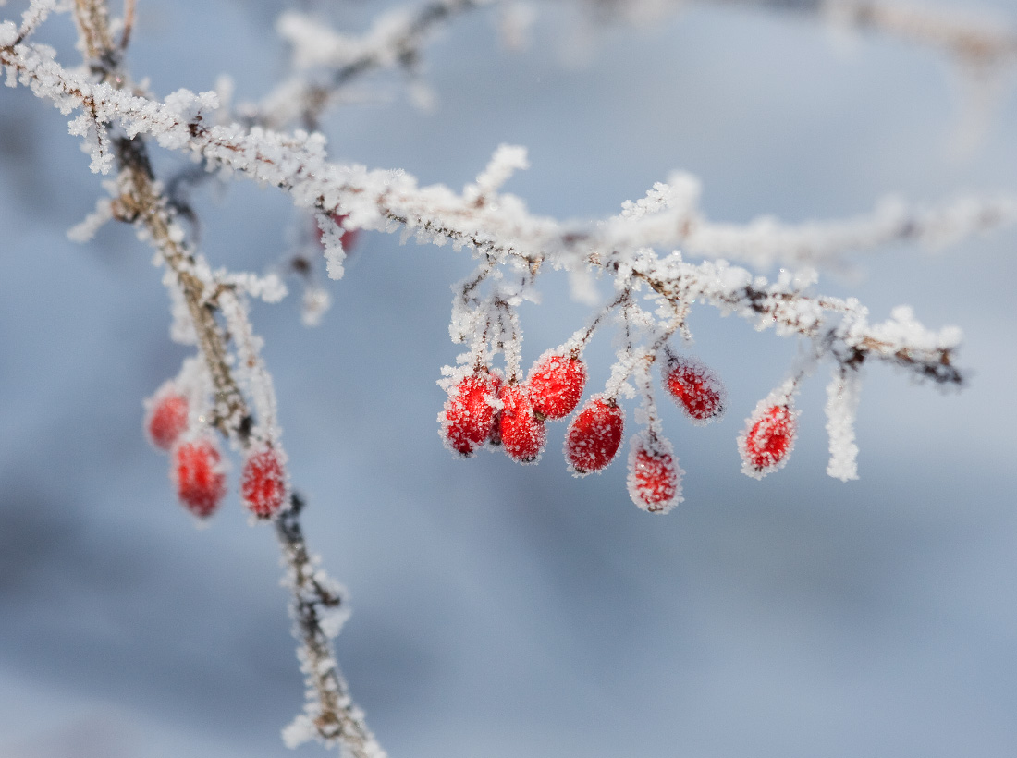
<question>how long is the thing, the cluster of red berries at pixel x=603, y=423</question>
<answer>4.4 centimetres</answer>
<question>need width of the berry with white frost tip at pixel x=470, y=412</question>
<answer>0.7 centimetres</answer>
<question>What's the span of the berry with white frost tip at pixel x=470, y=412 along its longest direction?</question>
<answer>1.1 centimetres</answer>
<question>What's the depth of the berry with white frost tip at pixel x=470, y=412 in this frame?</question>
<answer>9.5 centimetres</answer>
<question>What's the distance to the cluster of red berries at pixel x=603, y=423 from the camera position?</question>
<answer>9.5 centimetres</answer>
